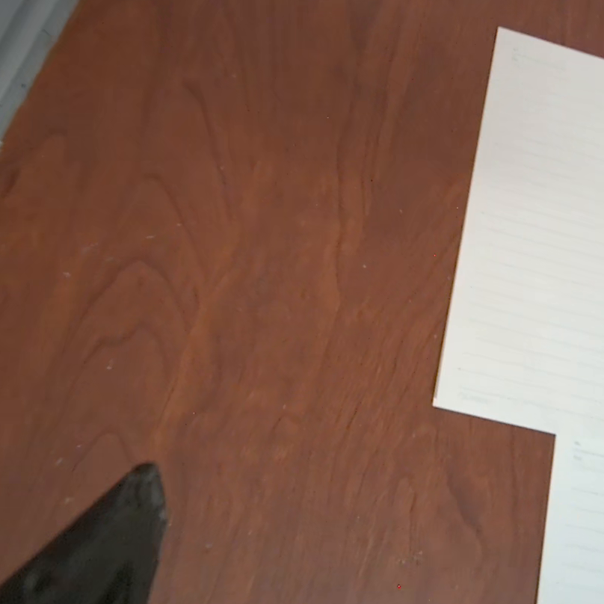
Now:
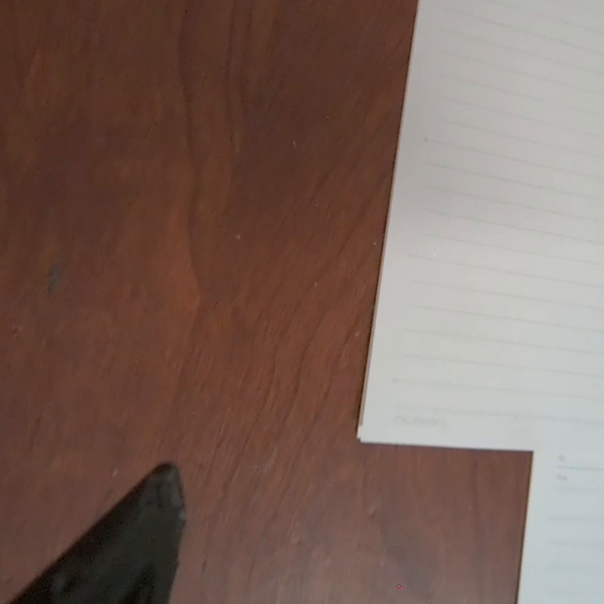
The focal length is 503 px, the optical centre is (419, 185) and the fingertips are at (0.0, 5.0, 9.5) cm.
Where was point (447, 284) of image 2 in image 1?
[494, 308]
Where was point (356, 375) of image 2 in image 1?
[434, 363]
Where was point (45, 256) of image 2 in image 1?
[256, 269]
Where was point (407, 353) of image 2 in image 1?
[467, 352]
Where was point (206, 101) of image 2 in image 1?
[350, 184]
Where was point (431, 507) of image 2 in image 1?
[481, 464]
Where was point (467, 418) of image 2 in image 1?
[508, 403]
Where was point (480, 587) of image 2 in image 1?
[515, 531]
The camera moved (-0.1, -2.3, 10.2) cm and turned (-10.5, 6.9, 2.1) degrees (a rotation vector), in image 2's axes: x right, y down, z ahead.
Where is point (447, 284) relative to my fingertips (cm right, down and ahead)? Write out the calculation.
Same point in image 1: (494, 308)
Lens distortion: small
With the camera's turn undone = (494, 308) rotated by (10.5, -6.9, -2.1) degrees = (434, 211)
Disparity in y = 211 − 284 = -73 px
Pixels from centre = 211 − 185 = 26 px
Depth = (focal length × move down − pixels from centre × move ahead) ÷ disparity = (503 × (-2.3) − 26 × 10.2) ÷ (-73) = (-1156.9 − 265.2) ÷ (-73) = -1422.1 ÷ (-73) = 19.5 cm
Right of the camera ≈ 1.1 cm
Down from the camera ≈ 3.6 cm
From the fingertips = (right, down, depth) − fingertips = (1.1, 3.6, 19.5) − (0.0, 5.0, 9.5) = (1.1, -1.4, 10.0) cm
Between the fingers? no
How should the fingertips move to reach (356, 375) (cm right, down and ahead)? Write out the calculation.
Same point in image 1: (434, 363)
Lens distortion: small
With the camera's turn undone = (434, 363) rotated by (10.5, -6.9, -2.1) degrees = (378, 265)
Disparity in y = 265 − 375 = -110 px
Pixels from centre = 265 − 185 = 80 px
Depth = (focal length × move down − pixels from centre × move ahead) ÷ disparity = (503 × (-2.3) − 80 × 10.2) ÷ (-110) = (-1156.9 − 816) ÷ (-110) = -1972.9 ÷ (-110) = 17.9 cm
Right of the camera ≈ -2.2 cm
Down from the camera ≈ 6.4 cm
From the fingertips = (right, down, depth) − fingertips = (-2.2, 6.4, 17.9) − (0.0, 5.0, 9.5) = (-2.2, 1.4, 8.4) cm
Between the fingers? no
